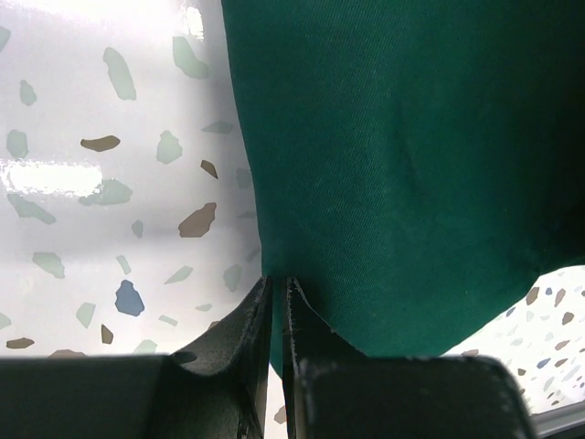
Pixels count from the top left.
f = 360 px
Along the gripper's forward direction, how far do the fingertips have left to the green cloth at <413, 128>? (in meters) 0.064 meters
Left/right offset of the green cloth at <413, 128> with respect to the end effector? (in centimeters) 6.3 centimeters right
